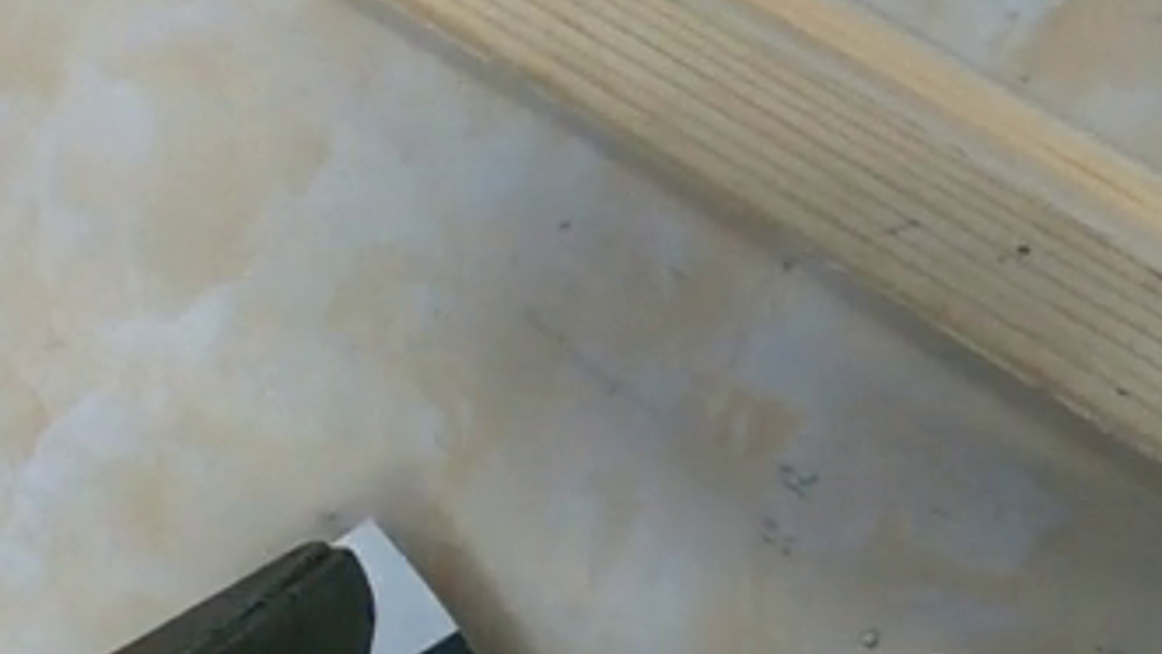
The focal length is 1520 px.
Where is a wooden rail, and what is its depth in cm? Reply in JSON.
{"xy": [971, 218], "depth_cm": 15.3}
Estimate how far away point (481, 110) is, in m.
0.17
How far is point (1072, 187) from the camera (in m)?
0.15
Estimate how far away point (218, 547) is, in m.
0.19
